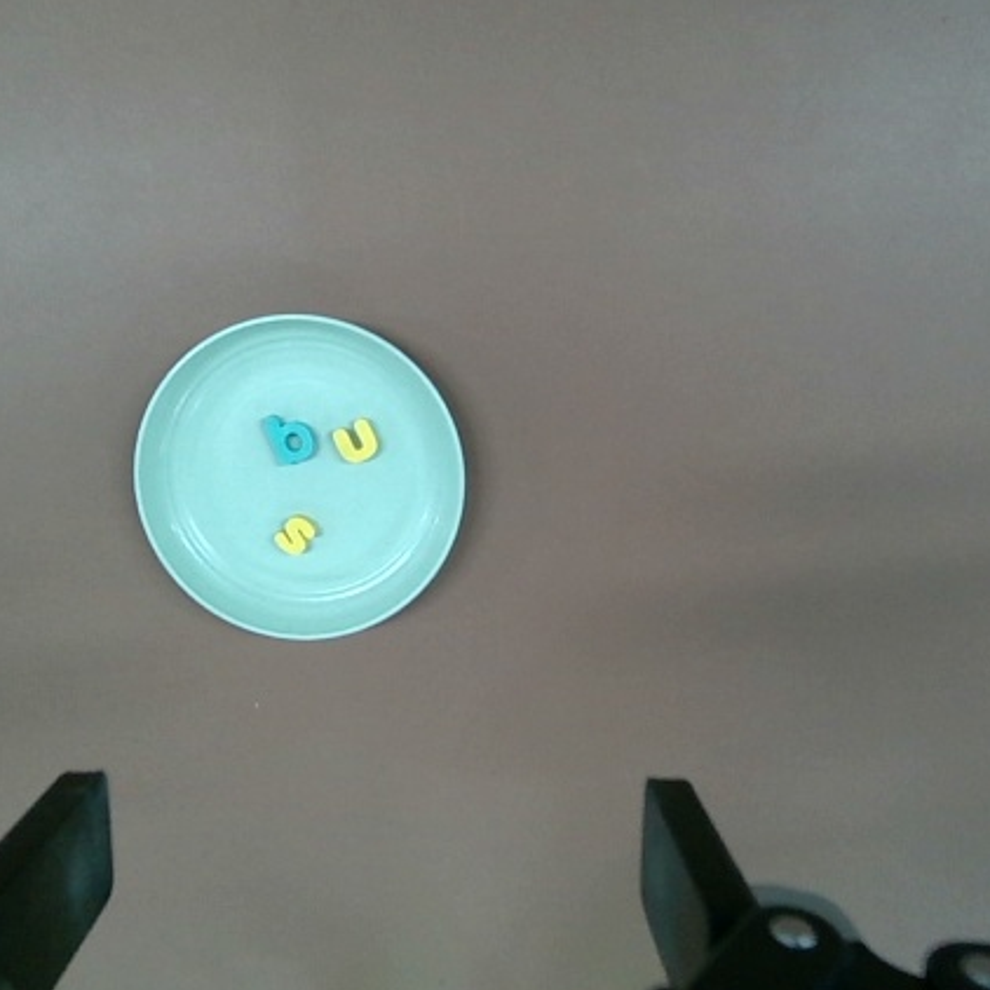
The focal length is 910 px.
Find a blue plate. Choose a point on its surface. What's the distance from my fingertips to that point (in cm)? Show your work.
Where the fingertips would meet: at (384, 798), depth ~ 16.4 cm
Blue plate: at (228, 486), depth ~ 56.3 cm
Forward = object depth - fingertip depth = 56.3 - 16.4 = 39.9 cm
Right of the fingertips ~ -12.3 cm
Down from the fingertips ~ -4.8 cm
Distance = sqrt(forward**2 + right**2 + down**2) = sqrt(39.9**2 + (-12.3)**2 + (-4.8)**2) = 42.0 cm
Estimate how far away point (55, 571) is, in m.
0.583
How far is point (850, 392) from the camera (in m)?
0.550
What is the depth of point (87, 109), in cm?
52.8
